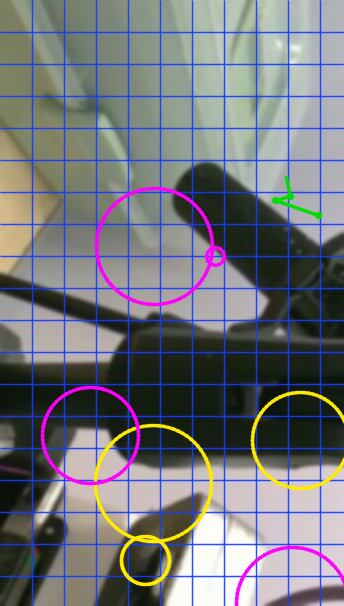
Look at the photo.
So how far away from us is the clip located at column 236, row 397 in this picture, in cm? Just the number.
10.2
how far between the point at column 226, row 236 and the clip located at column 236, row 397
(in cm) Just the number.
31.3
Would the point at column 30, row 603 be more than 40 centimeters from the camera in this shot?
no
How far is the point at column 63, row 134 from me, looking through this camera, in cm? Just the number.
57.5
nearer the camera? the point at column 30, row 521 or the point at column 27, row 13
point at column 30, row 521
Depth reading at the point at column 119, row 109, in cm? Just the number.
53.9
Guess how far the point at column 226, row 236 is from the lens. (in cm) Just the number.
41.0
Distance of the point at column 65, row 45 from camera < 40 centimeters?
no
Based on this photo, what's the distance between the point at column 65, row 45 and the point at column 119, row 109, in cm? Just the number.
6.6
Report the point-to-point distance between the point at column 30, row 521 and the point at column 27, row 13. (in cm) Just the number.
35.6
